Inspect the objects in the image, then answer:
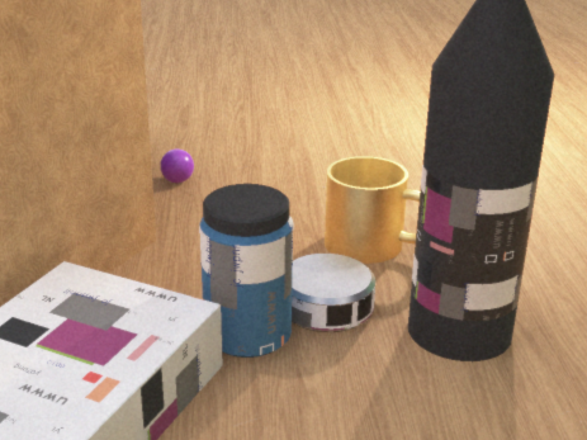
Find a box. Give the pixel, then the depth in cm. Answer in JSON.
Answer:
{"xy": [50, 396], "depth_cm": 56.8}

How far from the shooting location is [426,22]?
5.529 feet

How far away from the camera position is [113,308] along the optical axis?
2.177 ft

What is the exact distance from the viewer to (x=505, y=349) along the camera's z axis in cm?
72.6

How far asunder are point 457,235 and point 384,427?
155 mm

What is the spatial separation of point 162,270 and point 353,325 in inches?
8.00

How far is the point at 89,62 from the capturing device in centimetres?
73.3

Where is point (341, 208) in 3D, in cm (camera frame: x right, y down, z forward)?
(4.6, -1.1, 83.7)

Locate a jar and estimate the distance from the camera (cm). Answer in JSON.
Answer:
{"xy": [249, 266], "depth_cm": 66.5}

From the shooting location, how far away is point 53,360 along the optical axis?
0.603m

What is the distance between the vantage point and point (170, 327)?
0.642 metres

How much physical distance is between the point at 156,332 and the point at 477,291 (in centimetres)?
25.1

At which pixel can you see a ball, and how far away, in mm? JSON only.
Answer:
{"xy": [176, 166], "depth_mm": 989}

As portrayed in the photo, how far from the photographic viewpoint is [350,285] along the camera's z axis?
2.457 feet

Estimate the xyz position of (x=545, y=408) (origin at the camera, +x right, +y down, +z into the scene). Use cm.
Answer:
(19.1, 14.3, 66.3)

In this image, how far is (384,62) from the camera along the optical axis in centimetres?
144.8

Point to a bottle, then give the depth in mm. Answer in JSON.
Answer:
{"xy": [479, 171], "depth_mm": 637}
